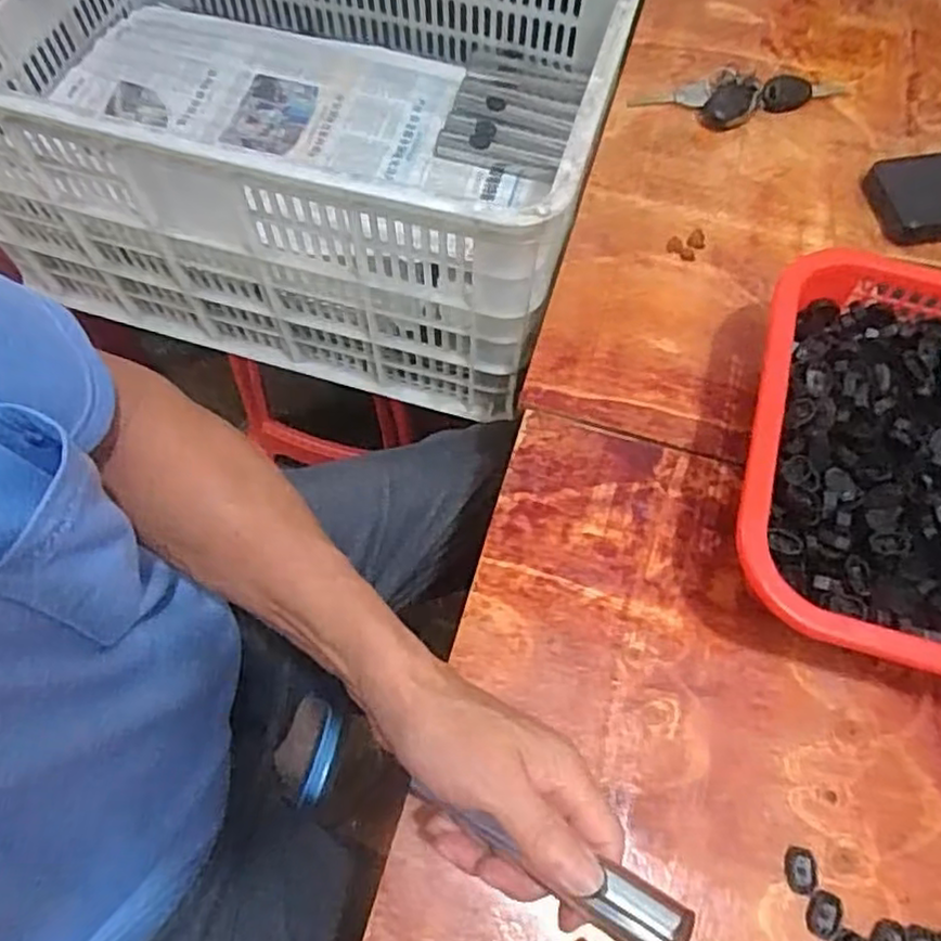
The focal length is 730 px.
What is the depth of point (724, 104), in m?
0.641
